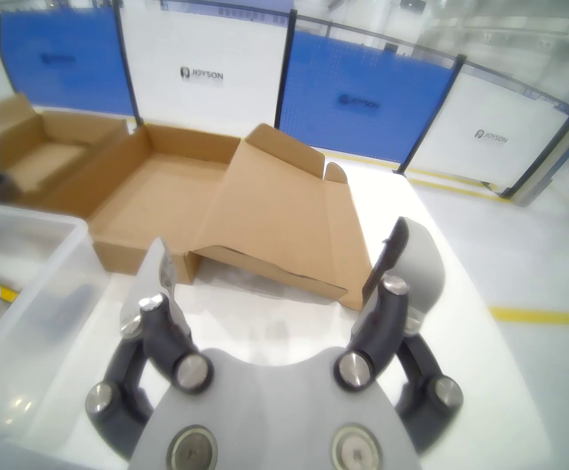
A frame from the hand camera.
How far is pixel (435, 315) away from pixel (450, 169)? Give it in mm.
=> 3089
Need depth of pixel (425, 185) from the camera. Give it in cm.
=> 246.3
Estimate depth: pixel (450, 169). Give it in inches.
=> 100.8
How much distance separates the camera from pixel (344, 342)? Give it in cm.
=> 26.1
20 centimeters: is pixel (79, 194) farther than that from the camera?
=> yep
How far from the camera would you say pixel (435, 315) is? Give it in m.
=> 0.304
